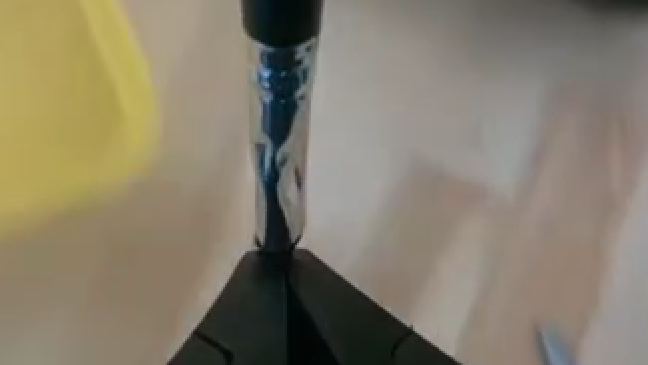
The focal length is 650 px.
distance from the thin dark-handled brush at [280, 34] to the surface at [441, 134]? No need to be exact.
7 inches

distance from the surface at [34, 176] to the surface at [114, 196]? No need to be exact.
1 inch

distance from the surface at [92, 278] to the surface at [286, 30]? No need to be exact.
7 inches

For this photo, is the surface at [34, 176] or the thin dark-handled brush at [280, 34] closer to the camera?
the thin dark-handled brush at [280, 34]

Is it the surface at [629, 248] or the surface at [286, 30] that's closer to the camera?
the surface at [286, 30]

